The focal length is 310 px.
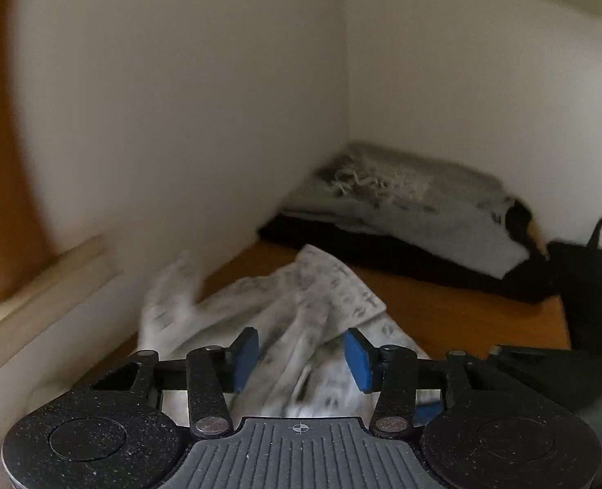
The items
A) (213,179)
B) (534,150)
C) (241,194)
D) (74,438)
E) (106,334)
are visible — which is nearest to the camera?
(74,438)

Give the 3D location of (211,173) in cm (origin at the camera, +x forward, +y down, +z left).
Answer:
(27.1, -6.6, 8.2)

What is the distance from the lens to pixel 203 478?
0.04 metres

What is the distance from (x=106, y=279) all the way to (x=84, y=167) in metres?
0.08

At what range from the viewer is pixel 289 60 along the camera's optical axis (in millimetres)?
327

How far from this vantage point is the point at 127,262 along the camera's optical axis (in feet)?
0.68

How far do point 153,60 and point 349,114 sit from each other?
0.40 m

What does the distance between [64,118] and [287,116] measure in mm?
264

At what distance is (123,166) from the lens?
18.9 centimetres

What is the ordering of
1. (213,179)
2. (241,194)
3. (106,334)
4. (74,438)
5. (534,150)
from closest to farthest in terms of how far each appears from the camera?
(74,438) < (106,334) < (213,179) < (241,194) < (534,150)

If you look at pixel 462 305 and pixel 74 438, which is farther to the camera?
pixel 462 305

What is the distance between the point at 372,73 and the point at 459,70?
0.18m

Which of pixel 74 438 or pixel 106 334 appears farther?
pixel 106 334

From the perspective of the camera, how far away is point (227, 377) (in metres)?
0.09

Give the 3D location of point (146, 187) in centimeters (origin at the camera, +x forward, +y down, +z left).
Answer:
(21.2, -4.4, 11.7)

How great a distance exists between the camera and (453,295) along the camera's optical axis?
0.952ft

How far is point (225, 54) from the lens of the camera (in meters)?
0.24

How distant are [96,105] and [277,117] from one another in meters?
0.22

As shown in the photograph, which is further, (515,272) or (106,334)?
(515,272)

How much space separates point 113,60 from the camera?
0.15 m

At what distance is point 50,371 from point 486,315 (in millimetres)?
382

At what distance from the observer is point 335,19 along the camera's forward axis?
0.39m

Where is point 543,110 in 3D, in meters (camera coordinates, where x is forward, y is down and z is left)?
(0.409, -0.265, -0.462)
